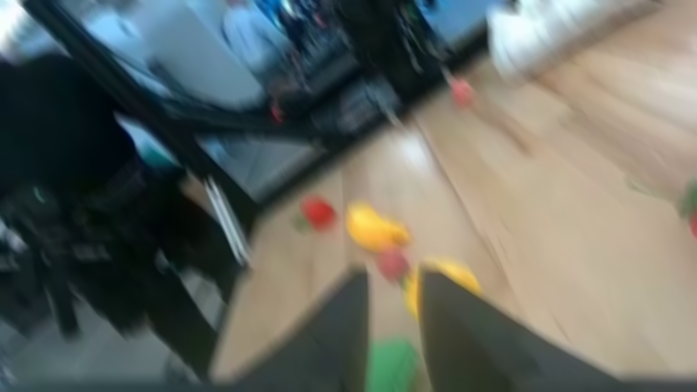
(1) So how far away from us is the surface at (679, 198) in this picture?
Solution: 26.6 cm
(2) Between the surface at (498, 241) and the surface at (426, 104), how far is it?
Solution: 38.9 cm
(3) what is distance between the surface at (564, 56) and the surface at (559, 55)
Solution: 0.8 cm
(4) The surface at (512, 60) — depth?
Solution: 52.5 cm
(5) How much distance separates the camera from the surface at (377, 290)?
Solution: 40.1 cm
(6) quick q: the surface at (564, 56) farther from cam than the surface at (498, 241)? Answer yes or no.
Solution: Yes
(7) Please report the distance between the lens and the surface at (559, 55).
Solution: 51.4 cm
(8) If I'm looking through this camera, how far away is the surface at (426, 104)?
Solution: 69.0 cm
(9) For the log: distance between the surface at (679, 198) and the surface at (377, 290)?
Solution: 23.9 cm
